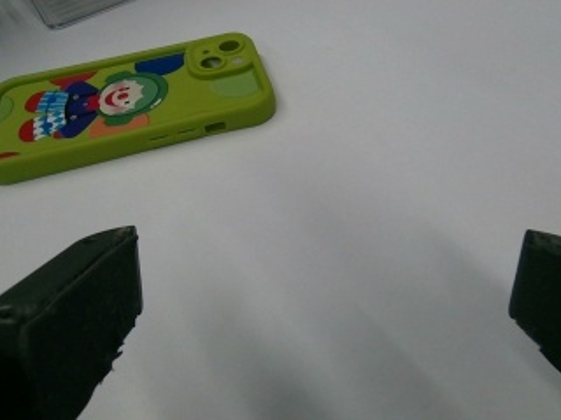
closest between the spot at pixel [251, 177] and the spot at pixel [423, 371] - The spot at pixel [423, 371].
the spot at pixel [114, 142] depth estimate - 19 centimeters.
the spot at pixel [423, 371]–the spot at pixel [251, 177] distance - 11 centimeters.
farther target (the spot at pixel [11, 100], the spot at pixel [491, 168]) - The spot at pixel [11, 100].
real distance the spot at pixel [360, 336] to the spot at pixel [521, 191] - 10 centimeters.
